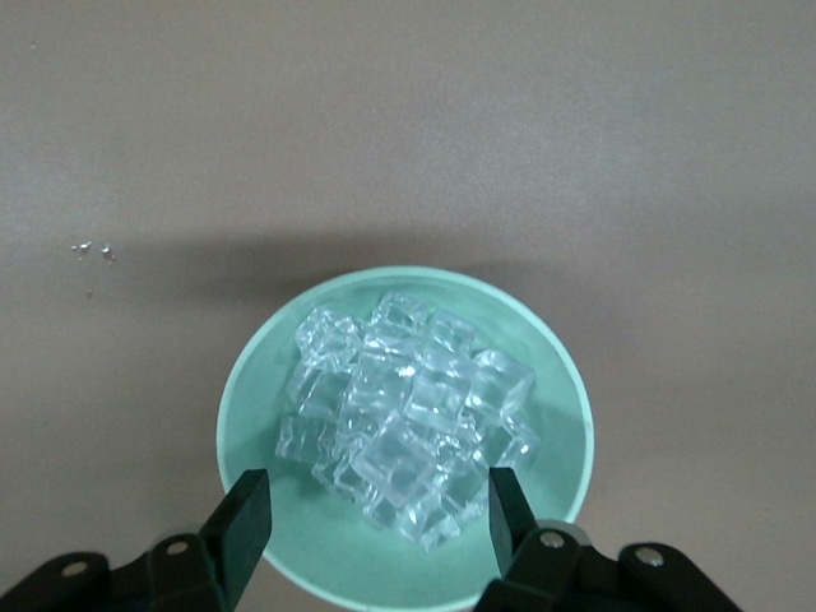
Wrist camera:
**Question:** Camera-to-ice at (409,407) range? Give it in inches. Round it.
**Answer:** 8 inches.

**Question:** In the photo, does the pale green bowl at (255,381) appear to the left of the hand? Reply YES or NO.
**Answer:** YES.

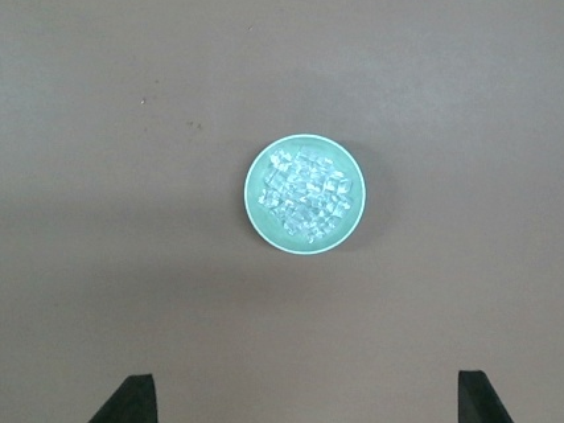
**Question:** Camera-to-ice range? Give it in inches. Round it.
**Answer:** 24 inches.

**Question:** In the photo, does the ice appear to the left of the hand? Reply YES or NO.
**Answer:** YES.

